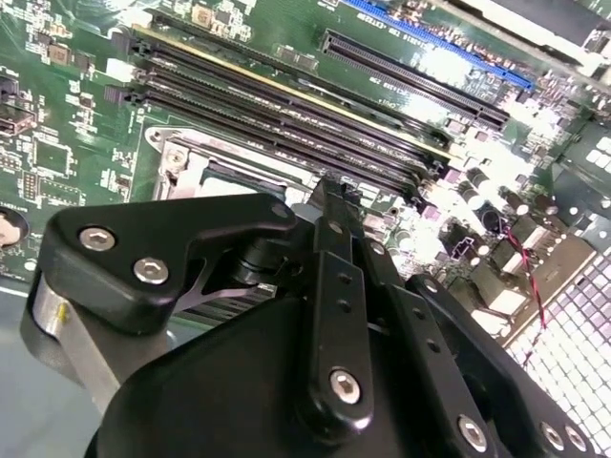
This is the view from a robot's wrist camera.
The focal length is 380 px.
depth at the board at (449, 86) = 16.2 cm.
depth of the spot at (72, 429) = 17.7 cm.
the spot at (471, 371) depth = 9.7 cm.
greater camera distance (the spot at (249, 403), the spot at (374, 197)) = The spot at (374, 197).
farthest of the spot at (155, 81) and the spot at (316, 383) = The spot at (155, 81).
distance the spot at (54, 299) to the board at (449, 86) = 16.1 cm.
